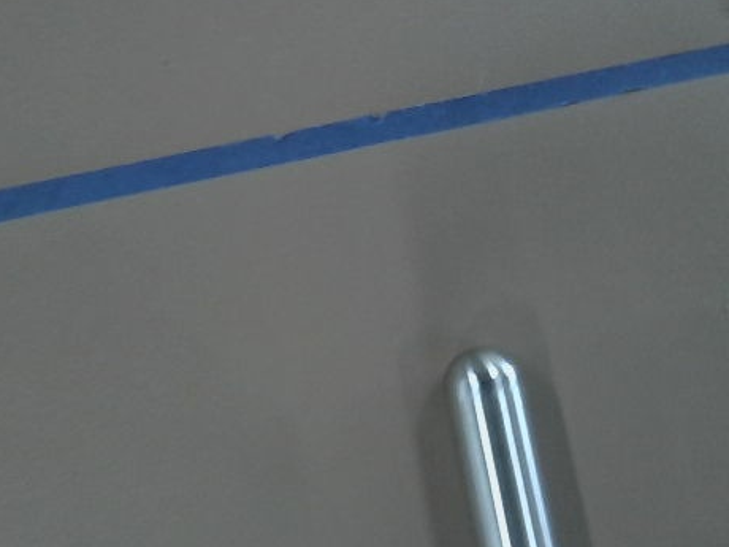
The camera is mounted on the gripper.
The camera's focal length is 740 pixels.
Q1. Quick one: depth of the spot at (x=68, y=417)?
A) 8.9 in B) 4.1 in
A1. A)

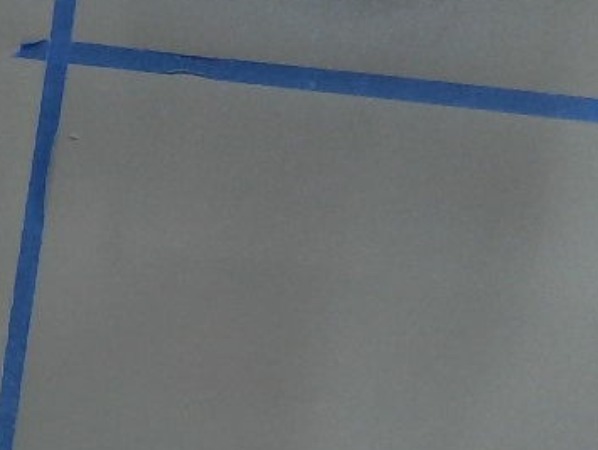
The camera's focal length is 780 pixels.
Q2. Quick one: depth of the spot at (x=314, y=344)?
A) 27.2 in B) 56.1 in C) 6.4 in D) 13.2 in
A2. D)

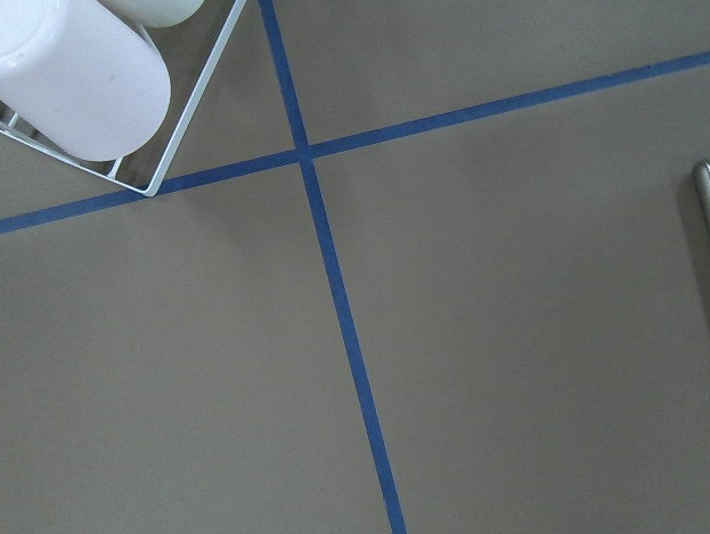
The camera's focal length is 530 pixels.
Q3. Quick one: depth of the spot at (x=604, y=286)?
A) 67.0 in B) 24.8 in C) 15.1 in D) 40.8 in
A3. C)

